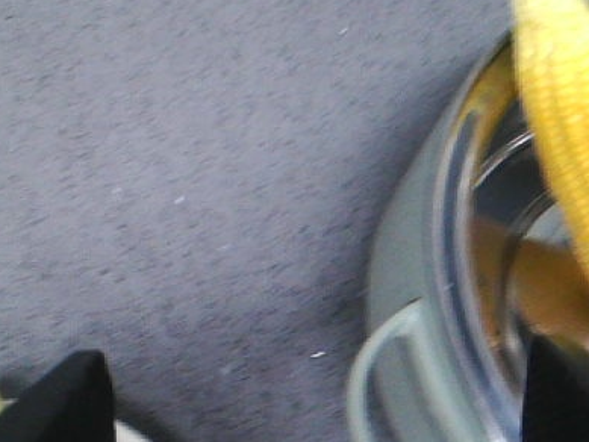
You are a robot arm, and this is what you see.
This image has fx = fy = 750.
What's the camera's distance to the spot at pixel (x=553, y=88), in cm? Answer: 24.9
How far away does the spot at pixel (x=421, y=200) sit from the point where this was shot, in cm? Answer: 26.7
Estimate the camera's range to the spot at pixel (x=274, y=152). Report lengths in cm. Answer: 41.6
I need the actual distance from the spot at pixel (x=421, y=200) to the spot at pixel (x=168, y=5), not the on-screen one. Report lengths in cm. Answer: 24.8
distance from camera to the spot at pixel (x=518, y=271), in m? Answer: 0.357
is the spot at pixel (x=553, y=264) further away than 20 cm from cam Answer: yep
